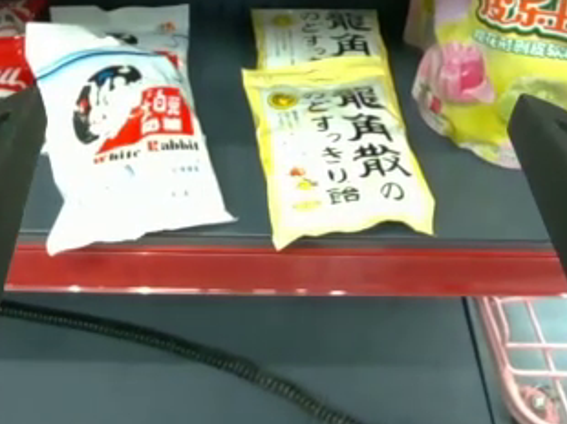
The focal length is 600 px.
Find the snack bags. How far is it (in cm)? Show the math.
Location: (339, 147)
Opposite edges: (264, 167), (406, 140)
Apparent size = √((406 - 264)² + (167 - 140)²) = 145 px
Physical size ≈ 12.1 cm
Distance = focal length × physical size / apparent size = 600 × 12.1 / 145 = 50.1 cm
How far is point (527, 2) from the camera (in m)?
0.437
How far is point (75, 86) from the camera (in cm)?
48.2
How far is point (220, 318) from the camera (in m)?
0.804
